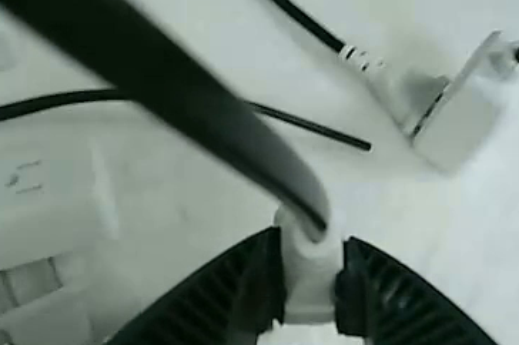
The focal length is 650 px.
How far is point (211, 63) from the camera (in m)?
0.236
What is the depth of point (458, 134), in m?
0.211
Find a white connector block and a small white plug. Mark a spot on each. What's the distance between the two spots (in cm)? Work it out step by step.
White connector block: at (452, 110), depth ≈ 20.2 cm
Small white plug: at (307, 285), depth ≈ 12.6 cm
Gap across the image ≈ 5.9 cm
Depth gap = 20.2 − 12.6 = 7.6 cm
Total distance = √(gap across the image² + depth gap²) = √(5.9² + 7.6²) = 9.6 cm
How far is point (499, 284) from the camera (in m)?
0.219
